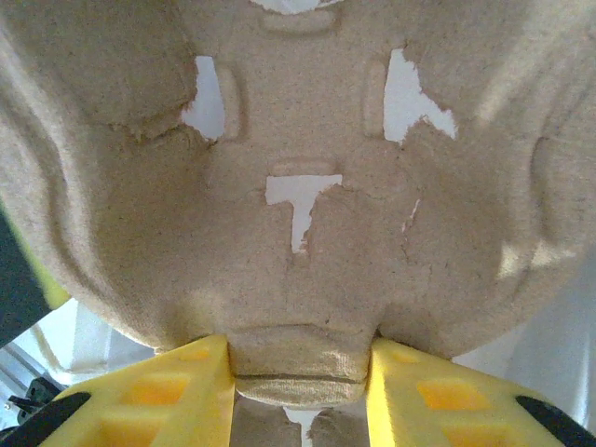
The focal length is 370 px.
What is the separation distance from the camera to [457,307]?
7.8cm

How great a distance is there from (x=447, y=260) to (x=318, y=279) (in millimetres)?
28

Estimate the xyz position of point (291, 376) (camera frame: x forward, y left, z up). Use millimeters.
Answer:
(84, 1, -35)

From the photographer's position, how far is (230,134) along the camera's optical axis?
0.355 feet

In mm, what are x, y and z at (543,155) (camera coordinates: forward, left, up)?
(63, -43, 12)

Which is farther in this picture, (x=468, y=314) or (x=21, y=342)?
(x=21, y=342)

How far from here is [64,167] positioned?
0.218ft

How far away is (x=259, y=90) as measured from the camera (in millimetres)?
107

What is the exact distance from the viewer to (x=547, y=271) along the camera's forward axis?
70 millimetres

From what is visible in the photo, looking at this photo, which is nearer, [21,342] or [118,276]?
[118,276]

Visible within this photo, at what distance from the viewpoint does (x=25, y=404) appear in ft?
1.60

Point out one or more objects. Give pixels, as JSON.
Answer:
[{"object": "brown pulp cup carrier", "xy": [298, 186]}]

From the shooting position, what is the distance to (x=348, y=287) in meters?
0.08

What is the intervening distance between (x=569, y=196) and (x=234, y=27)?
9.1 cm

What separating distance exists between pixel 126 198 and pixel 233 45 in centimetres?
5.5

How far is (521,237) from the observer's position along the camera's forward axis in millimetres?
69

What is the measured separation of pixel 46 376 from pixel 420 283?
592 mm

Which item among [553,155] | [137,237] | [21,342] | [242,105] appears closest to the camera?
[553,155]
